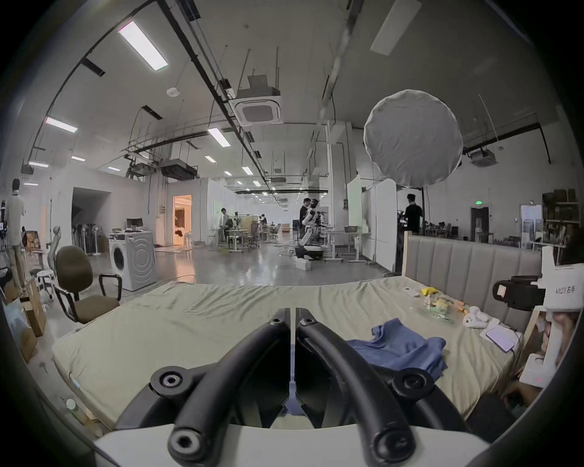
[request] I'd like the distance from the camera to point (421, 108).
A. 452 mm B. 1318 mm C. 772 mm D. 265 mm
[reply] C
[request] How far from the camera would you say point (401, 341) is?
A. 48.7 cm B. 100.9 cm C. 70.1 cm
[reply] A
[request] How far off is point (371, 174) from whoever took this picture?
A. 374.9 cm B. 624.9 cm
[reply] B
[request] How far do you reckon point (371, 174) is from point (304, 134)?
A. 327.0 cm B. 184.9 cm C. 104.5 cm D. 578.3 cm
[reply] A
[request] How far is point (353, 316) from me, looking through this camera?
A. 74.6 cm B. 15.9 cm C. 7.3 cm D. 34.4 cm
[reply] A
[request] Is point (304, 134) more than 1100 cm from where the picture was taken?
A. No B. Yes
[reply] A
